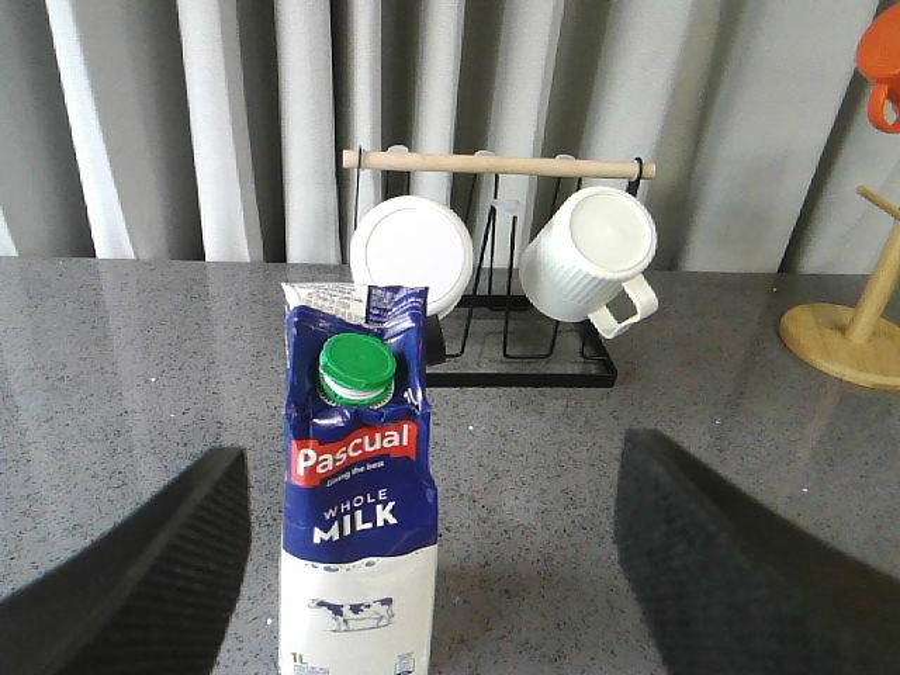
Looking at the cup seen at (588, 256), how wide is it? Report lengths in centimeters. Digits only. 10.0
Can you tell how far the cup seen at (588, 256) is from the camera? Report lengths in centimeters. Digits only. 48.9
